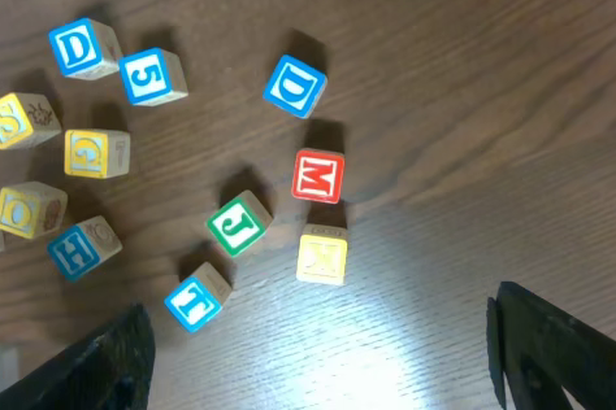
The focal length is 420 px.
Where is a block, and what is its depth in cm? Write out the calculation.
Pixel: (194, 304)
Edges: (177, 320), (221, 276)
Apparent size = √((221 − 177)² + (320 − 276)²) = 62 px
Real size ≈ 4.1 cm
Distance = focal length × real size / apparent size = 420 × 4.1 / 62 = 27.8 cm
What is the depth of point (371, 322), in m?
0.307
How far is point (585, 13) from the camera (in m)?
0.270
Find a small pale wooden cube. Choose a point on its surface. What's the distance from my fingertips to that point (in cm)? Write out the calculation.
Where the fingertips would meet: at (309, 329), depth ≈ 9.5 cm
Small pale wooden cube: at (33, 201), depth ≈ 28.7 cm
Ahead = object depth − fingertip depth = 28.7 − 9.5 = 19.2 cm
Right of the fingertips ≈ -19.0 cm
Down from the fingertips ≈ -1.6 cm
Straight-line distance = √(ahead² + right² + down²) = √(19.2² + (-19.0)² + (-1.6)²) = 27.1 cm
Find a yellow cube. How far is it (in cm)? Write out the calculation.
Pixel: (324, 247)
Edges: (299, 251), (346, 257)
Apparent size = √((346 − 299)² + (257 − 251)²) = 47 px
Real size ≈ 3.1 cm
Distance = focal length × real size / apparent size = 420 × 3.1 / 47 = 27.7 cm
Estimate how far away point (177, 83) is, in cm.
28.1
